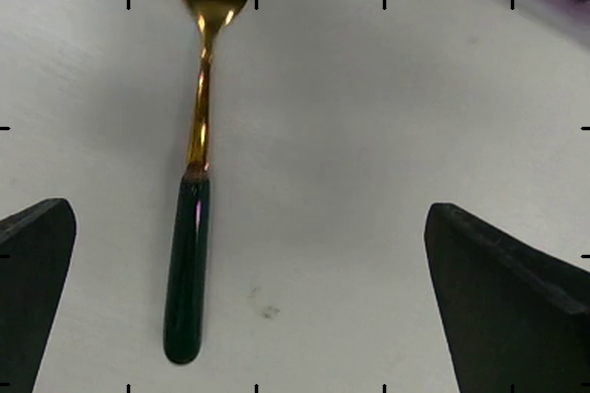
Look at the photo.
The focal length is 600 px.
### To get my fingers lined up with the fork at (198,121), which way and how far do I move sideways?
2 cm left

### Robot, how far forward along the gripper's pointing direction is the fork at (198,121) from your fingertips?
5 cm

